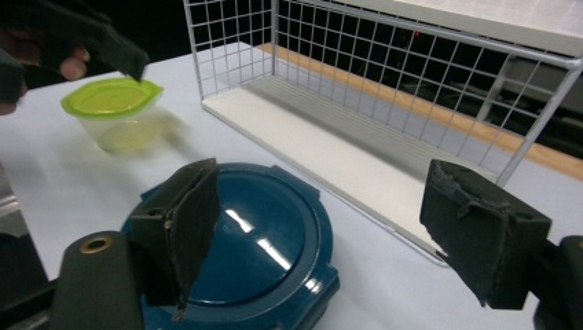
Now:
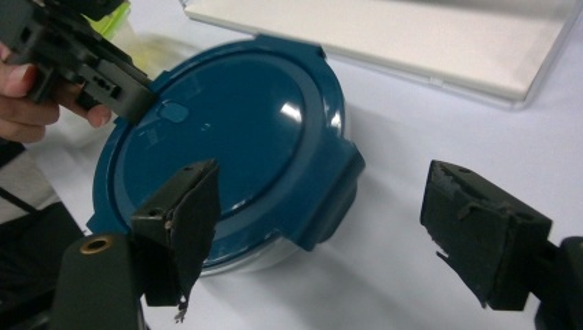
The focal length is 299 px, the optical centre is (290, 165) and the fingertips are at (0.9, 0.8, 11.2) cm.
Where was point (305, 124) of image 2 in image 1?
[301, 248]
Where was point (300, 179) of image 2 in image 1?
[293, 295]
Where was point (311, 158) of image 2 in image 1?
[304, 280]
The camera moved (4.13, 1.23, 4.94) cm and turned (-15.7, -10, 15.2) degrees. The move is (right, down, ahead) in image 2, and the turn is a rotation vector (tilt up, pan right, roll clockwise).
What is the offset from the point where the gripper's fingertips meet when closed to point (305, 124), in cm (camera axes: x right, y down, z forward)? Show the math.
In image 1: (301, 248)
Lens distortion: small
With the camera's turn undone = (301, 248) rotated by (15.7, 10, -15.2) degrees = (363, 153)
Shift in x = 363 − 305 = 58 px
Pixels from centre = 363 − 290 = 73 px
Depth = (focal length × move right − pixels from centre × move ahead) / shift = (299 × 4.13 − 73 × 4.94) / 58 = (1234.87 − 360.62) / 58 = 874.25 / 58 = 15.1 cm
Right of the camera = (x − centre x) × depth / focal length = (305 − 290) × 15.1 / 299 = 0.8 cm
Down from the camera = (y − centre y) × depth / focal length = (124 − 165) × 15.1 / 299 = -2.1 cm
Offset = (right, down, depth) − fingertips = (0.8, -2.1, 15.1) − (0.9, 0.8, 11.2) = (-0.1, -2.9, 3.9) cm
Between the fingers? no
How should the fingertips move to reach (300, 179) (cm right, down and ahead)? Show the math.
In image 1: (293, 295)
Lens distortion: small
With the camera's turn undone = (293, 295) rotated by (15.7, 10, -15.2) degrees = (365, 197)
Shift in x = 365 − 300 = 65 px
Pixels from centre = 365 − 290 = 75 px
Depth = (focal length × move right − pixels from centre × move ahead) / shift = (299 × 4.13 − 75 × 4.94) / 65 = (1234.87 − 370.5) / 65 = 864.37 / 65 = 13.3 cm
Right of the camera = (x − centre x) × depth / focal length = (300 − 290) × 13.3 / 299 = 0.4 cm
Down from the camera = (y − centre y) × depth / focal length = (179 − 165) × 13.3 / 299 = 0.6 cm
Offset = (right, down, depth) − fingertips = (0.4, 0.6, 13.3) − (0.9, 0.8, 11.2) = (-0.5, -0.2, 2.1) cm
Between the fingers? no
